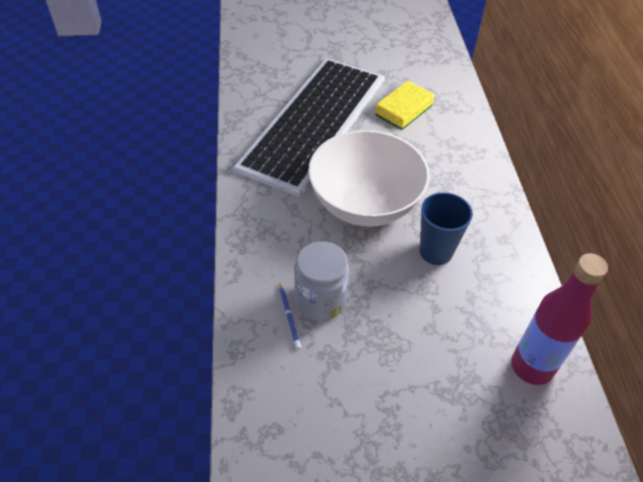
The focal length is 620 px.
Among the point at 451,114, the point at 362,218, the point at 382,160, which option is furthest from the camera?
the point at 451,114

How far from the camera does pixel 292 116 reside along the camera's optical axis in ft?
3.77

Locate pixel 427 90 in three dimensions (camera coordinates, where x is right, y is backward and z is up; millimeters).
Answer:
(201, -1183, 285)

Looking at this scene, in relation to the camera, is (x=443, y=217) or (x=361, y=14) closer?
(x=443, y=217)

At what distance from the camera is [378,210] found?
3.357 ft

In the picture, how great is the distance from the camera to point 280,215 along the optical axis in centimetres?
101.8

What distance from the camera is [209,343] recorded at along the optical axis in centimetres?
174.4

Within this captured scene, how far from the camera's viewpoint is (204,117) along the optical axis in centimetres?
234.7

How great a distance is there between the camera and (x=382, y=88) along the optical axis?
1.23 meters

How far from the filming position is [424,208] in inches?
36.15

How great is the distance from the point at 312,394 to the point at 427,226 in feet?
0.94

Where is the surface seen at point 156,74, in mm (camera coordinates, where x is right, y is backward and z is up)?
(-667, -2508, 671)

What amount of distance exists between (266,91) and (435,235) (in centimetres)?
50.8

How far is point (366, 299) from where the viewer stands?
0.92m

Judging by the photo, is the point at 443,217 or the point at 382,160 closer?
the point at 443,217

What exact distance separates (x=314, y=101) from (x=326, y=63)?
119mm

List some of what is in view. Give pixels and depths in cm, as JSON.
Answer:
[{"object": "keyboard", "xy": [308, 126], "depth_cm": 113.2}, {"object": "bowl", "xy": [369, 177], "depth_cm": 106.5}, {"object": "jar", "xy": [320, 280], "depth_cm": 81.8}, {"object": "sponge", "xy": [404, 104], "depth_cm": 115.5}]

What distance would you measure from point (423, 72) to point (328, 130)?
0.28 metres
